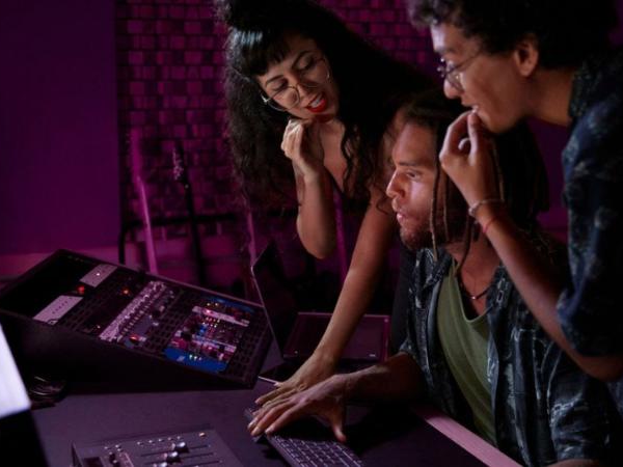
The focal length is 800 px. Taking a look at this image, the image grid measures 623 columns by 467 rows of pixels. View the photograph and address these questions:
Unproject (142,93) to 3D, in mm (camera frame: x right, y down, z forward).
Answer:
(-906, -751, 4326)

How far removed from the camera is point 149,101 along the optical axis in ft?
14.3

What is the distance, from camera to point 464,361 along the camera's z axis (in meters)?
1.60

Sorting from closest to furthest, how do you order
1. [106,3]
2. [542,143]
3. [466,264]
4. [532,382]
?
1. [532,382]
2. [466,264]
3. [106,3]
4. [542,143]

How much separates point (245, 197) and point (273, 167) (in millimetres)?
143

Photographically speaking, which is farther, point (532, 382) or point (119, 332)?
point (119, 332)

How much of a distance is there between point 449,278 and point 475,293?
0.08m

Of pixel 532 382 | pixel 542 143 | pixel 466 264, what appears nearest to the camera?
pixel 532 382

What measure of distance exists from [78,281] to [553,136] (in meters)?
3.81

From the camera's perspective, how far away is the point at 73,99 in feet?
13.8

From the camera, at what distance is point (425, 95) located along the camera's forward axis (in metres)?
1.76

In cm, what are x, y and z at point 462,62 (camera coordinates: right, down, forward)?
(21, -24, 109)

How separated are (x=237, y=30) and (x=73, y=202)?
270 centimetres

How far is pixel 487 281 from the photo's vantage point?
62.1 inches

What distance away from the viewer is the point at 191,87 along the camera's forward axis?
4381 millimetres

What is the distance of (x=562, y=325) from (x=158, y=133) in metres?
3.66

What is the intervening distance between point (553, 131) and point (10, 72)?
10.4 ft

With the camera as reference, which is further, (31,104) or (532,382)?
(31,104)

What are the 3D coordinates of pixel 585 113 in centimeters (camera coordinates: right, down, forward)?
(34, -15, 98)

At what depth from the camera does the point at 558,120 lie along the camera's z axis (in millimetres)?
1069

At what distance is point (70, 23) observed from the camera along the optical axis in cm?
412

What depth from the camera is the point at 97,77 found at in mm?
4204

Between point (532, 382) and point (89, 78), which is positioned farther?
point (89, 78)
